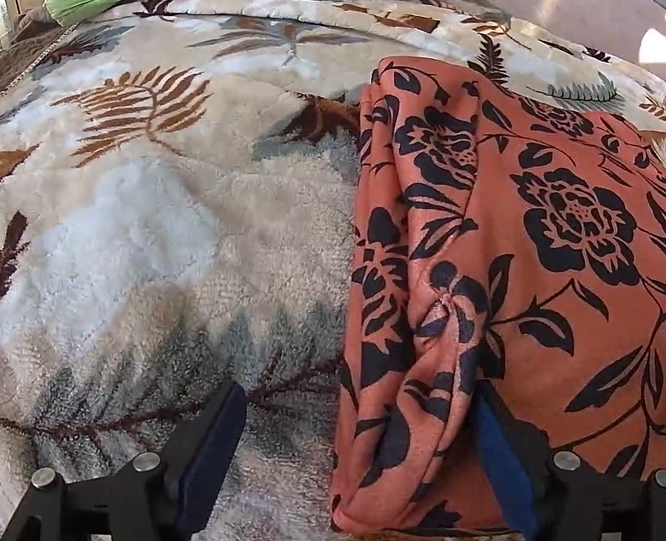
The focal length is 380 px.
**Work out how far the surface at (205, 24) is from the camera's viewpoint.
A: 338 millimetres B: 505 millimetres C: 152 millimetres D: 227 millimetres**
A

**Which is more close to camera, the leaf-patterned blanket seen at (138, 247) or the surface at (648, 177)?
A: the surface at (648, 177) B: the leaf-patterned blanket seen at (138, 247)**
B

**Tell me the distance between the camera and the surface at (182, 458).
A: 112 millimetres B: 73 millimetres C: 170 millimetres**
B

